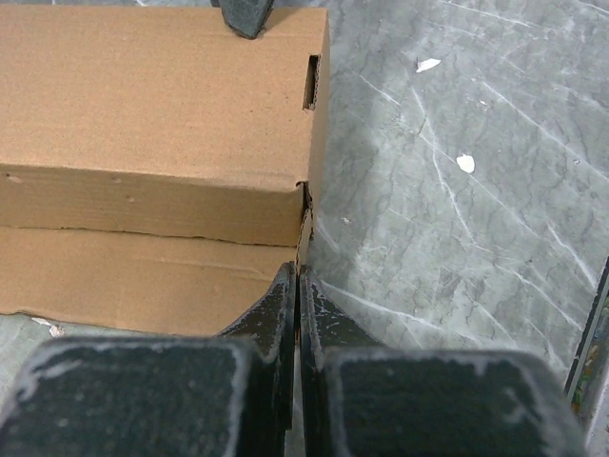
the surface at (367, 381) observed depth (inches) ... 1.4
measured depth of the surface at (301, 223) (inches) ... 5.7
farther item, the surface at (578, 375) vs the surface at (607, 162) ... surface at (607, 162)
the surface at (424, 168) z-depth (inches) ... 7.3
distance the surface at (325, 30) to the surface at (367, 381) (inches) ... 6.3
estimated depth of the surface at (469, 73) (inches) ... 8.4
